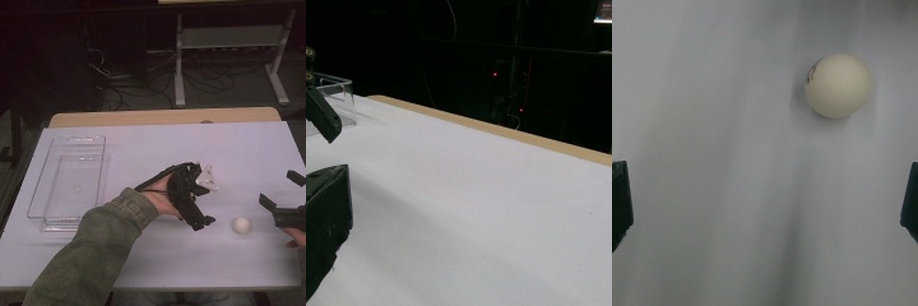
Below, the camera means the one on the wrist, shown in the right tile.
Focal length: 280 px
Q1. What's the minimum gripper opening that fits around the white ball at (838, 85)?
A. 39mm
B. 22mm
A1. A. 39mm

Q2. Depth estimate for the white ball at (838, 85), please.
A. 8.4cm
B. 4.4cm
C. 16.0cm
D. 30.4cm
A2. C. 16.0cm

